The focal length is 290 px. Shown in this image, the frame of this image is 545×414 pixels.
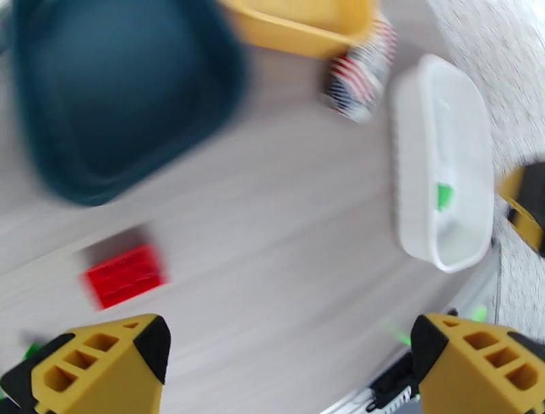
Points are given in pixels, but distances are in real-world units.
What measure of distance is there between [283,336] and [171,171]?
183mm

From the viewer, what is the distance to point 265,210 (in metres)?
0.249

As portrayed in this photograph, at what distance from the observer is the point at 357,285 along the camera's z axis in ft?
0.968

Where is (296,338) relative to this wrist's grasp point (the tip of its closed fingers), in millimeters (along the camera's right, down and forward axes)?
(13, 88, 172)

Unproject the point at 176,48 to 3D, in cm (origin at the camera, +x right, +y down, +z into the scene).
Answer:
(-9.0, -13.2, 20.8)

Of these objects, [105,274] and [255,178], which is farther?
[255,178]

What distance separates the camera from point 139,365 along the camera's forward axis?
0.229 feet

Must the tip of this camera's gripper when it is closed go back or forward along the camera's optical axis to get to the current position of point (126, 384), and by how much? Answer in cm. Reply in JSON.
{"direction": "back", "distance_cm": 3.0}

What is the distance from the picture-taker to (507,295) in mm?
464

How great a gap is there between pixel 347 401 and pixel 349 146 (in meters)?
0.319

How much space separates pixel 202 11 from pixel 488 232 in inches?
16.41

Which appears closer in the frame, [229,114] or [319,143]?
[229,114]

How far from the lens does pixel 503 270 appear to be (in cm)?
47.2

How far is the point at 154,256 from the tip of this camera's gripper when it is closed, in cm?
13.7

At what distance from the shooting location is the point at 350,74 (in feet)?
0.824

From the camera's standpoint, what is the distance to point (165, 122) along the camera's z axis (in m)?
0.207

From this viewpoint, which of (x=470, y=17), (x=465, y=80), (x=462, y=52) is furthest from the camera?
(x=462, y=52)

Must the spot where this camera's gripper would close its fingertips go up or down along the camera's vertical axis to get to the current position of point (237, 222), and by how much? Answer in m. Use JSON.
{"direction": "up", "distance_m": 0.031}

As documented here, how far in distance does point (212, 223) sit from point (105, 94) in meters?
0.142

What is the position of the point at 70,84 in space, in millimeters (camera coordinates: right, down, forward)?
(-174, -98, 168)

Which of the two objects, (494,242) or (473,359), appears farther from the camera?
(494,242)

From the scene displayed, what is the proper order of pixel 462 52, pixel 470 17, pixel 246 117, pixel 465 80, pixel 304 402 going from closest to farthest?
pixel 246 117 → pixel 304 402 → pixel 465 80 → pixel 470 17 → pixel 462 52

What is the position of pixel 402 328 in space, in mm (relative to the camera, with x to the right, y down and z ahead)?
(164, 171, 333)

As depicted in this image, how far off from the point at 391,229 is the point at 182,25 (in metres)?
0.308

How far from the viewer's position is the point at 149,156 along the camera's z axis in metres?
0.201

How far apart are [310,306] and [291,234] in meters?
0.076

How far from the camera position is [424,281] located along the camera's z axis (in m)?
0.349
